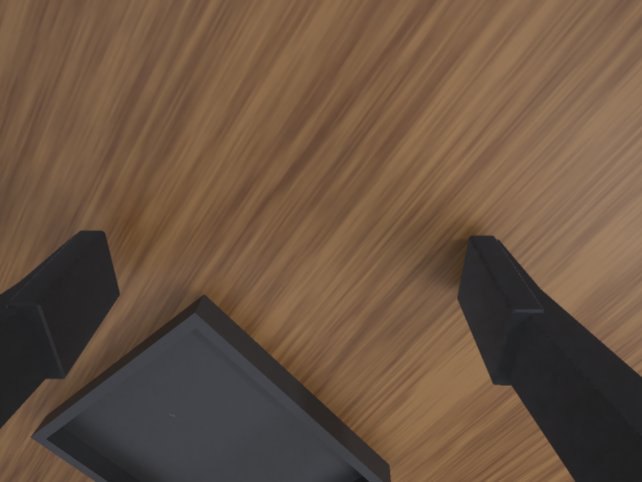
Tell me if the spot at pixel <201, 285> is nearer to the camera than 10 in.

Yep

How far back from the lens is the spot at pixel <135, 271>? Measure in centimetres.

14.8 cm

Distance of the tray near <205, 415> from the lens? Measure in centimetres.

17.0 cm

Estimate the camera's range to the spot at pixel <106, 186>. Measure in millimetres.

135 mm

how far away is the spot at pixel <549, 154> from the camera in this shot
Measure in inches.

4.9 in

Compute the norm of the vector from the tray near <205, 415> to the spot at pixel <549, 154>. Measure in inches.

5.7 in

